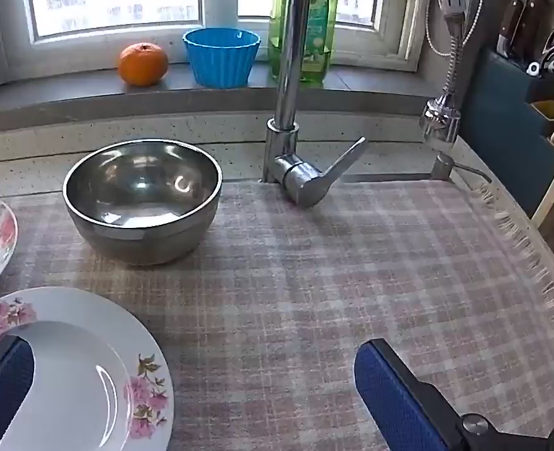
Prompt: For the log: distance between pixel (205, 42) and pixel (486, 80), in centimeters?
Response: Around 47.1 cm.

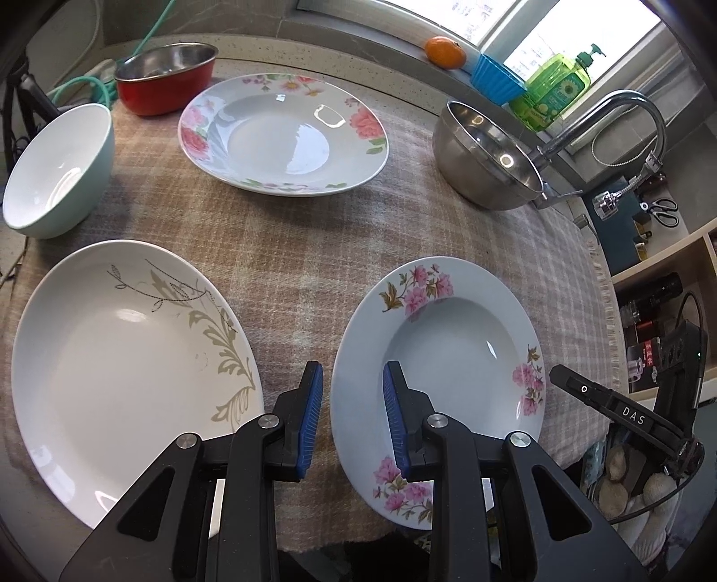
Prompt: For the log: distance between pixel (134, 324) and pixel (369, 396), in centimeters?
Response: Around 14.9 cm.

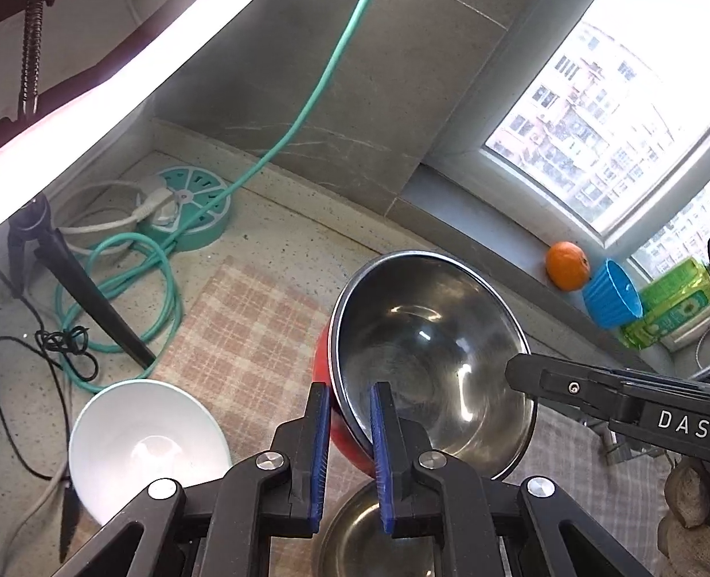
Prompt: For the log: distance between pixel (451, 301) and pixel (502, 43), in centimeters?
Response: Around 37.0 cm.

